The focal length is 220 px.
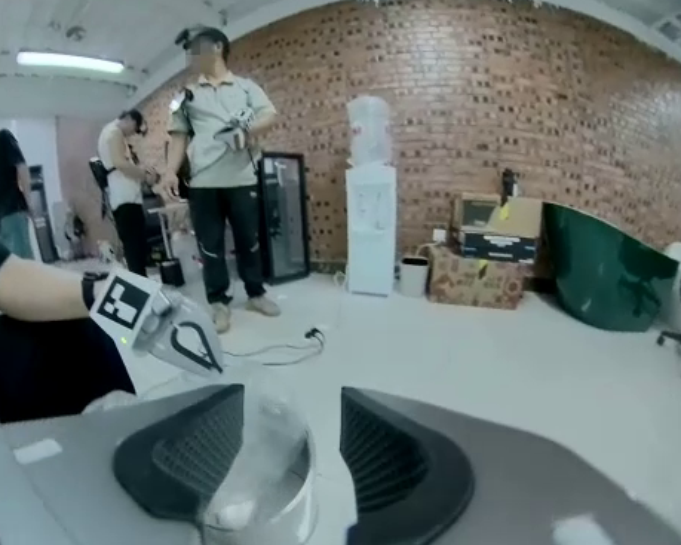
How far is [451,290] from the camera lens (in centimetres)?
142.5

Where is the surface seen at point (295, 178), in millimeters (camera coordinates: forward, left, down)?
(1719, 342, -764)

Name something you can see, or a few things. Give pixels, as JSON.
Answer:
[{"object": "bag", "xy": [261, 449]}, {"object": "wastebasket", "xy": [261, 521]}]

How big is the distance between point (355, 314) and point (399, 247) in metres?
0.795

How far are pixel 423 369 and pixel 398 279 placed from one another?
1.028m

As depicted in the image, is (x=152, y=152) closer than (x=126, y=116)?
No

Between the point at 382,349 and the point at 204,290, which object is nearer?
the point at 382,349

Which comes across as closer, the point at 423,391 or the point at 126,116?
the point at 423,391

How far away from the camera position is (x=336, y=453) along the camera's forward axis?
534 mm

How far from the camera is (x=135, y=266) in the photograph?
137.5 cm

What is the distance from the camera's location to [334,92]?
61.79 inches

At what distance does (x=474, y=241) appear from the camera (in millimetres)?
1329

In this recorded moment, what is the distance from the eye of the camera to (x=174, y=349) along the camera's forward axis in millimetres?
235

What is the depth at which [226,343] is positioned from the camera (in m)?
1.004

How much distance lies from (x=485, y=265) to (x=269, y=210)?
155.5 centimetres

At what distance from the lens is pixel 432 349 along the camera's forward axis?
1009 mm

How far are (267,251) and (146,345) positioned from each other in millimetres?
1578

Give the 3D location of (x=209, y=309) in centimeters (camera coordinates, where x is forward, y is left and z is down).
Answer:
(133.9, 88.1, 25.5)
